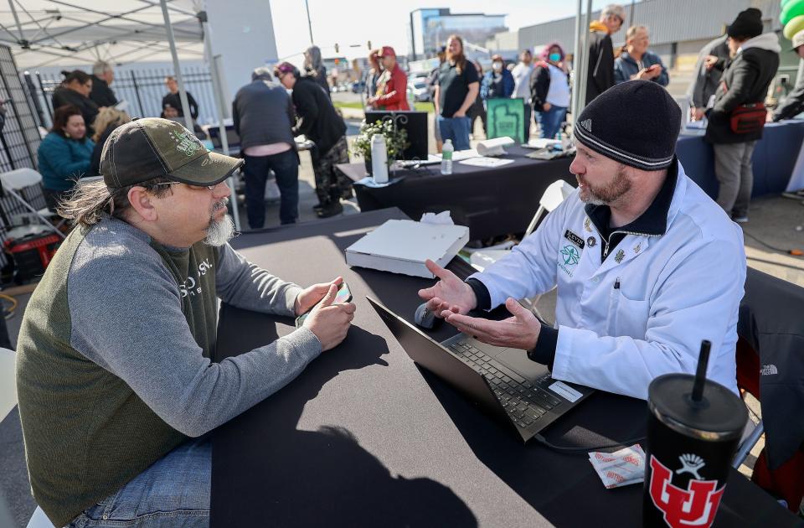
depth diff the open laptop at pixel (490, 376) - the black straw at pixel (701, 370) ... 442 mm.
the camouflage baseball cap z-depth ... 1034 mm.
the white cardboard box camera distance ... 1520 mm.
